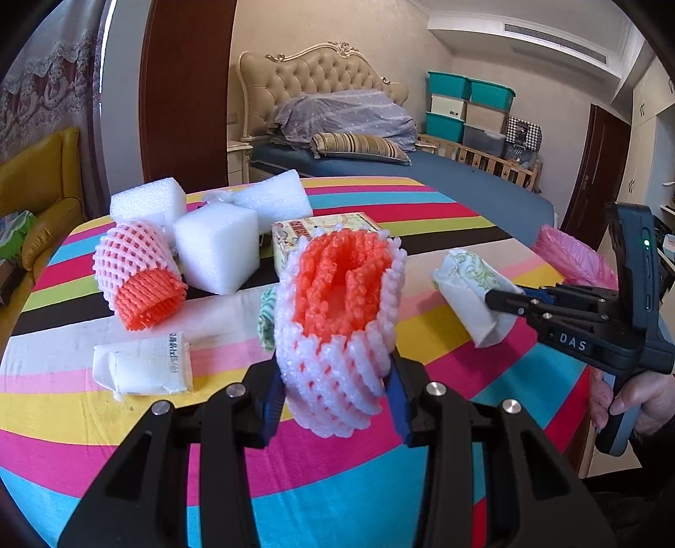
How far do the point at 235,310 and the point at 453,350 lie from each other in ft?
0.62

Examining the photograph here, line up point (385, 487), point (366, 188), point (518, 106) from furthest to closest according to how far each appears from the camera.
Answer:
point (518, 106), point (366, 188), point (385, 487)

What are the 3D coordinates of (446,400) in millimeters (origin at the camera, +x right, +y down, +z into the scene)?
(34, 39, 70)

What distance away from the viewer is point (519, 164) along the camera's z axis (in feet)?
7.56

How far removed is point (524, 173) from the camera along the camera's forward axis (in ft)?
7.39

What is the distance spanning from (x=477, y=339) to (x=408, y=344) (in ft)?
0.19

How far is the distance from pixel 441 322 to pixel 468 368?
0.173ft

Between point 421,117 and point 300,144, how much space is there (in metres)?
2.44

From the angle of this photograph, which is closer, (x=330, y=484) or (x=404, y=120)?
(x=330, y=484)

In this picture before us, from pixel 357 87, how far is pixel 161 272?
2.63m

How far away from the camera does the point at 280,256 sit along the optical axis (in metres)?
0.21

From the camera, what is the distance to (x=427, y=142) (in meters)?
3.11

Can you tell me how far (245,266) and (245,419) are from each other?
17.4cm

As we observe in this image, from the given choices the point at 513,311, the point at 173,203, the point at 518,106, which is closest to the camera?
the point at 513,311

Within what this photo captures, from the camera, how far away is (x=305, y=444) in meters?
0.13

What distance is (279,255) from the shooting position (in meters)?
0.21

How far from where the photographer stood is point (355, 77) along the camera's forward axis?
1963 mm

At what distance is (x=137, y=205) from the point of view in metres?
0.20

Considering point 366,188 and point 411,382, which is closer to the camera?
point 411,382

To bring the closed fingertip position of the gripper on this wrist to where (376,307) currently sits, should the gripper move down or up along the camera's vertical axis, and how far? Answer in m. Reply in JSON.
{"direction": "up", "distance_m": 0.023}

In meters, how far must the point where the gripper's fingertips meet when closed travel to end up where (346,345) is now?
0.04

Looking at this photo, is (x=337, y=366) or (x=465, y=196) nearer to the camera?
(x=337, y=366)

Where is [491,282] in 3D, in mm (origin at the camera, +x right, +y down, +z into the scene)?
(133, 5, 195)

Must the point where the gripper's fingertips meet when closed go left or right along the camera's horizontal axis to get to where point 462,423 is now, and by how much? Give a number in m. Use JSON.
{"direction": "right", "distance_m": 0.036}

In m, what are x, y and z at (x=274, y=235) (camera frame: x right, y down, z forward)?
(-0.056, -0.036, 0.225)

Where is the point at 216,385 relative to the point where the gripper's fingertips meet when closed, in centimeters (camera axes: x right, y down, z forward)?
(-8.2, 4.1, 2.2)

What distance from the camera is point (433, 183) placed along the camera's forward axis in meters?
1.15
